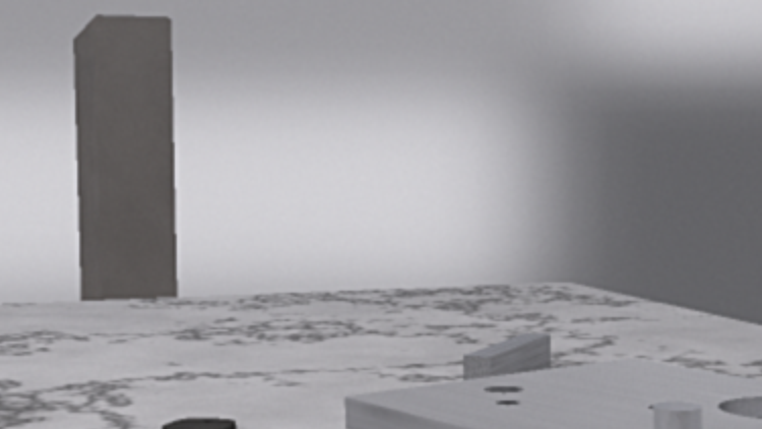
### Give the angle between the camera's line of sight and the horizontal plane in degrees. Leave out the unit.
3

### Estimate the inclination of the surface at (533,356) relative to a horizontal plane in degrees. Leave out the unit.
90

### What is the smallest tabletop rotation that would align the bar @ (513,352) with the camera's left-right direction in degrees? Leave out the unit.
64

